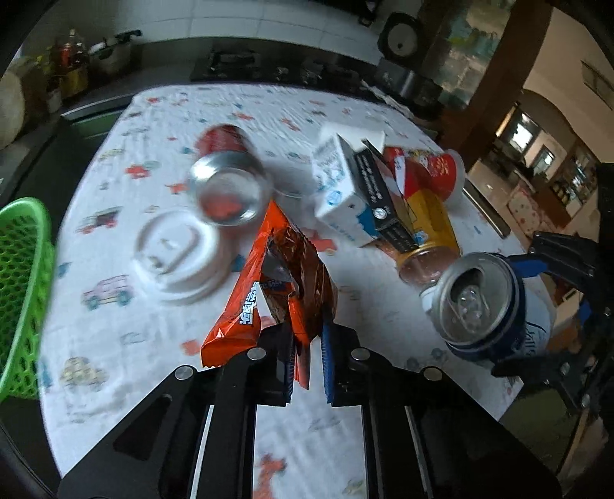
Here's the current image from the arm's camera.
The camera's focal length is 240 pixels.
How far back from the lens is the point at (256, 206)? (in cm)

16.7cm.

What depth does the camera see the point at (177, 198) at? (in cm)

21.3cm.

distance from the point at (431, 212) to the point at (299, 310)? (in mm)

166mm.

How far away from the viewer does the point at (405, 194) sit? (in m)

0.219m.

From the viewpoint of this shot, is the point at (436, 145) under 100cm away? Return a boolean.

True

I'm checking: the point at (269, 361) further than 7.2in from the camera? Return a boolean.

False

